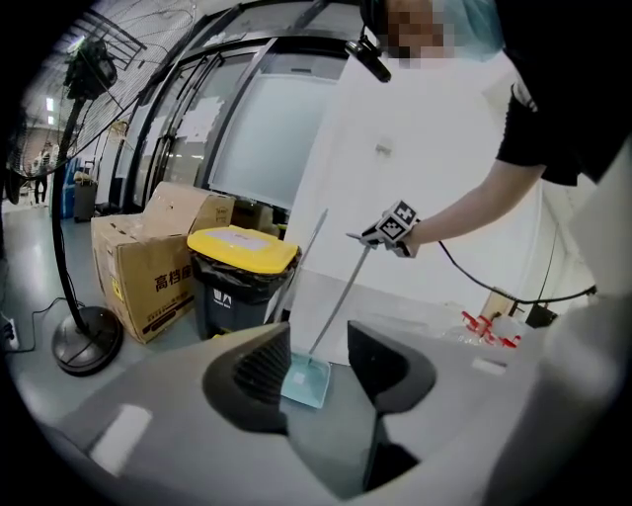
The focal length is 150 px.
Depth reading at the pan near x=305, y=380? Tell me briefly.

584 mm from the camera.

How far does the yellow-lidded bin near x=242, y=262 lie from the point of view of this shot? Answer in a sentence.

Its depth is about 426 mm.

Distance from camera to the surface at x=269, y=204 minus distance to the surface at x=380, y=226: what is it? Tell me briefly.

Estimated 765 mm.

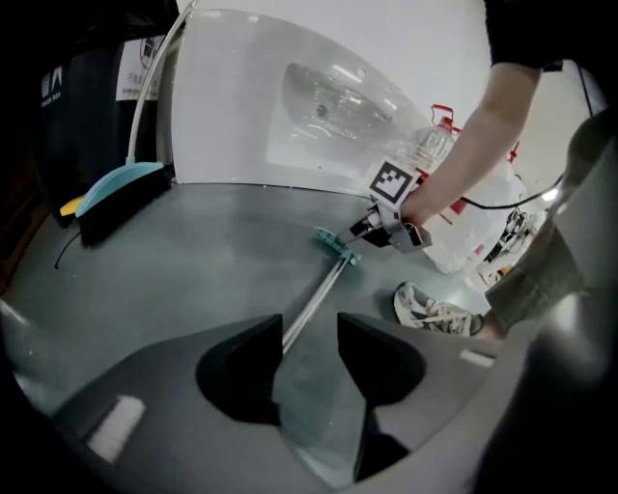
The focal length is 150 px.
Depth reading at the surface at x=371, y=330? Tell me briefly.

68 mm from the camera.

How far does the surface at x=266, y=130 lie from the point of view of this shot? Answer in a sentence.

Its depth is about 355 mm.

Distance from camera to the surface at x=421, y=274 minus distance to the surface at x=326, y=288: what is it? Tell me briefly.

Estimated 130 mm.

